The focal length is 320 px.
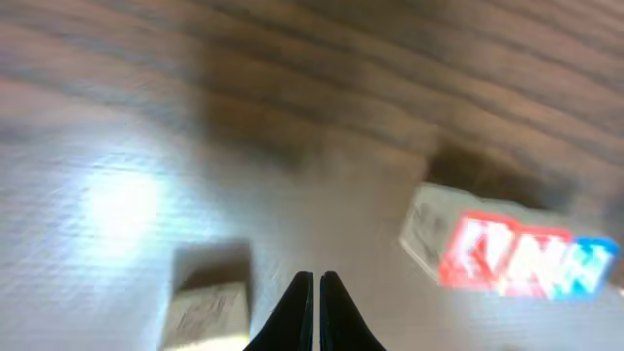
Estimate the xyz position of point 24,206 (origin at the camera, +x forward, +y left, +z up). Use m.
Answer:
(0.102, 0.094, -0.010)

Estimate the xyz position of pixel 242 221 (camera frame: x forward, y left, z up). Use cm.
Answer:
(12.3, 2.8, -1.8)

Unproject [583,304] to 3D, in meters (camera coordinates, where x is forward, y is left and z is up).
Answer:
(0.203, -0.175, -0.084)

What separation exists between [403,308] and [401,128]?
9.5 cm

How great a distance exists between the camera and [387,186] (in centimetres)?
13.5

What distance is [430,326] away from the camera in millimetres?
172

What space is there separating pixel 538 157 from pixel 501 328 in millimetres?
107

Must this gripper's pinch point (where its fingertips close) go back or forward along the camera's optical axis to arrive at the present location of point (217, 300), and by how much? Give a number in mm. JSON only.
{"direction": "forward", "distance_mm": 28}

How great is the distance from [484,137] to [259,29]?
0.105 m

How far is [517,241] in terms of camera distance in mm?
123

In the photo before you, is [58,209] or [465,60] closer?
[58,209]

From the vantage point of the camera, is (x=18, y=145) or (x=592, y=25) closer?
(x=18, y=145)

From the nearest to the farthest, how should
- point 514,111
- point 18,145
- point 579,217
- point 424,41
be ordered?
point 18,145 → point 424,41 → point 514,111 → point 579,217

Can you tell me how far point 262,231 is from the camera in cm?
12.7

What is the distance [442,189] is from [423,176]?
0.011 meters

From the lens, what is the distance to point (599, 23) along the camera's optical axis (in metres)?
0.136

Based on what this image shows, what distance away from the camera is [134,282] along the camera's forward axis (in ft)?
0.394

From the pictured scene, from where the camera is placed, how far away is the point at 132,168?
0.349 ft

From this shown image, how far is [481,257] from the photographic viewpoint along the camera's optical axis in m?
0.121

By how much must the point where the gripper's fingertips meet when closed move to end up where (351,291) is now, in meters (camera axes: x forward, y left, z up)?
(0.054, -0.018, -0.021)

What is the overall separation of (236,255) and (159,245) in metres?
0.029

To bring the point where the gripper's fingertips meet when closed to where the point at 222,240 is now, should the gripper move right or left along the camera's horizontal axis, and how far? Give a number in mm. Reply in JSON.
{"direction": "left", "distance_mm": 35}

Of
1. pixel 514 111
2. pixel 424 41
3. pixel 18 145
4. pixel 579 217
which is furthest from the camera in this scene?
pixel 579 217

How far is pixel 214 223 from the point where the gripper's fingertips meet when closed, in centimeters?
4.8

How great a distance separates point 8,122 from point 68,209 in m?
0.031

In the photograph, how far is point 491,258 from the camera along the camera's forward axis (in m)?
0.122

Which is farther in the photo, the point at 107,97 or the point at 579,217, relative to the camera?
the point at 579,217
